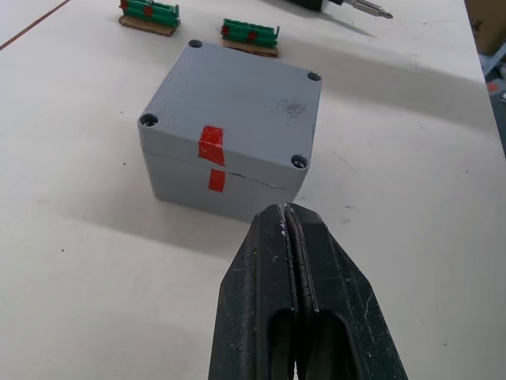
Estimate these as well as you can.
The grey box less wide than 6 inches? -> Yes.
